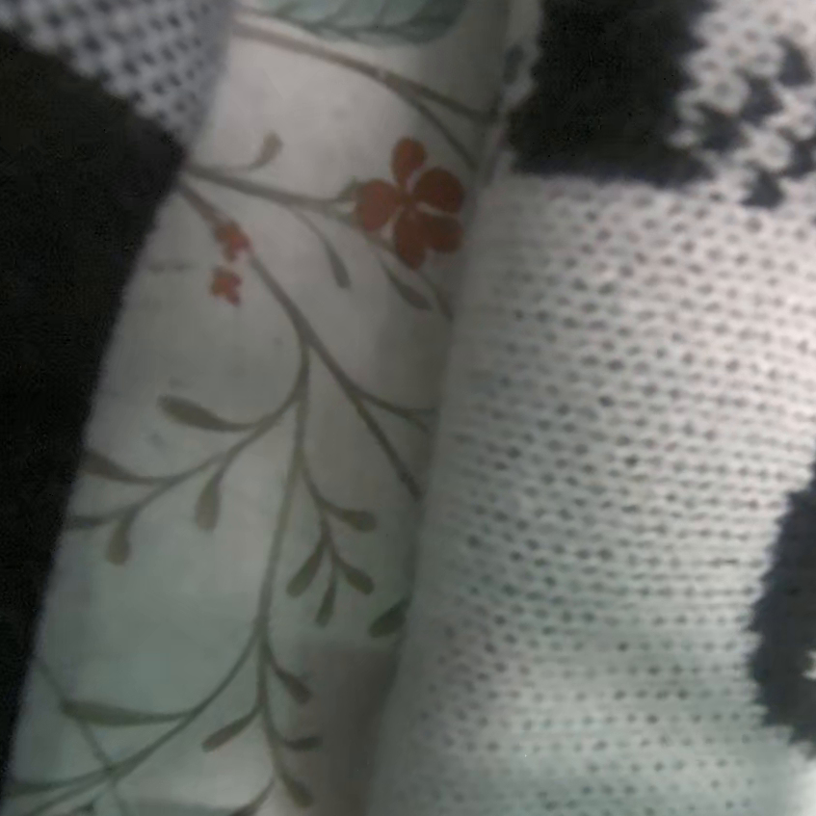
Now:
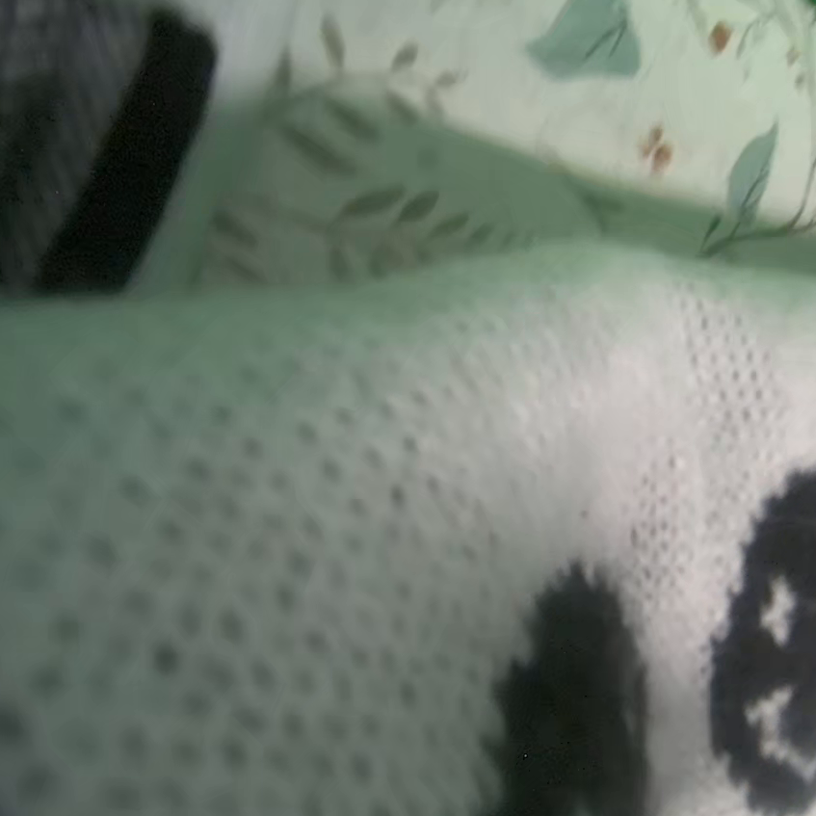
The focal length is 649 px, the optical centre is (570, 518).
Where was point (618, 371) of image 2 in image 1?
moved
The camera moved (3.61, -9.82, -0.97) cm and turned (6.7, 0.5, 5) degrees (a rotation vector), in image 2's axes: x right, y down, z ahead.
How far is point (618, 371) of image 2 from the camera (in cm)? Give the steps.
Same point in image 1: it moved, so can't triangulate
Depth by eye ~ 9.1 cm
